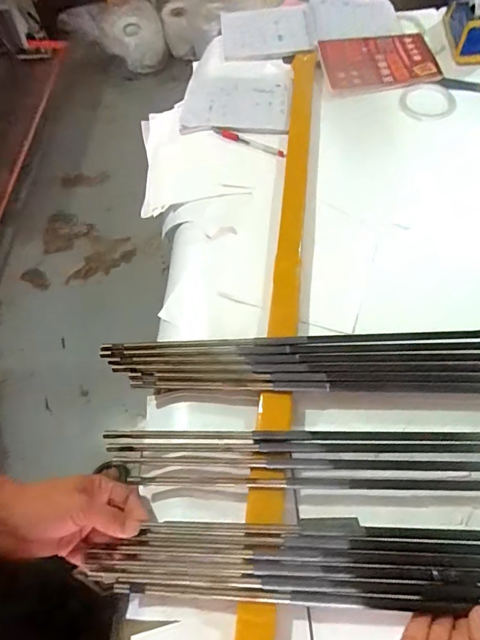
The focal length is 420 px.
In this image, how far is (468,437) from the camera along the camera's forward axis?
17.55 inches

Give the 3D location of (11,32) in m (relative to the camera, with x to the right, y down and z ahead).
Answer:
(-1.058, -1.331, 2.008)

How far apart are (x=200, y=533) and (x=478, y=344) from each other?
14.88 inches

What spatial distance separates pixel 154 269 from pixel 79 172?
652mm

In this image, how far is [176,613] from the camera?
16.51 inches

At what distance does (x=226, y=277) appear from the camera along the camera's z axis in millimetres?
595

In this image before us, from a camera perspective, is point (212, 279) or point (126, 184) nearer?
point (212, 279)

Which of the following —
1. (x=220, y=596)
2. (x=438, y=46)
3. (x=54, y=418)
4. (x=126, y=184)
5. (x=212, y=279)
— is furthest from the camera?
(x=126, y=184)

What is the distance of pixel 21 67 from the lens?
2.300m

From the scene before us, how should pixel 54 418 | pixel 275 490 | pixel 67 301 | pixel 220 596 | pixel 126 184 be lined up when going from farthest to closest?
pixel 126 184 > pixel 67 301 > pixel 54 418 > pixel 275 490 > pixel 220 596

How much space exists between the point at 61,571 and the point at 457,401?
497mm

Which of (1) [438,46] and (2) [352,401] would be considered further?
(1) [438,46]

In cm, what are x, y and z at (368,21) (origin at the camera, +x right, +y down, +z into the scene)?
(24.4, -56.5, 79.6)

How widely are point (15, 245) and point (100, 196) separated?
1.489 feet

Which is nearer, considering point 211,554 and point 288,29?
point 211,554

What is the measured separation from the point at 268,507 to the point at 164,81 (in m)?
2.192

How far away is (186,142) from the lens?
2.471 ft

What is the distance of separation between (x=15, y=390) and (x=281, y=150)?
1320 millimetres

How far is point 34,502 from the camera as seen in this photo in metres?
0.411

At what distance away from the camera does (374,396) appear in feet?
1.622

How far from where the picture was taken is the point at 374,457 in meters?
0.450

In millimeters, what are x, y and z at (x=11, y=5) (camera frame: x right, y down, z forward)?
(-951, -1315, 1811)

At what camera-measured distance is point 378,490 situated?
1.462 feet
